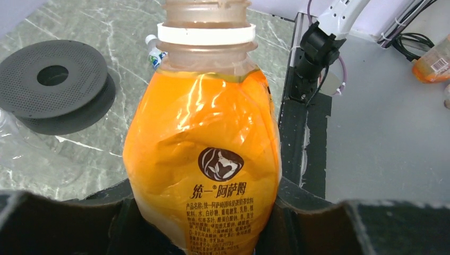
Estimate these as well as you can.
Input: For this image, determine the depth of the short stubby orange bottle located at (202, 159). In inches, please.
Output: 2.4
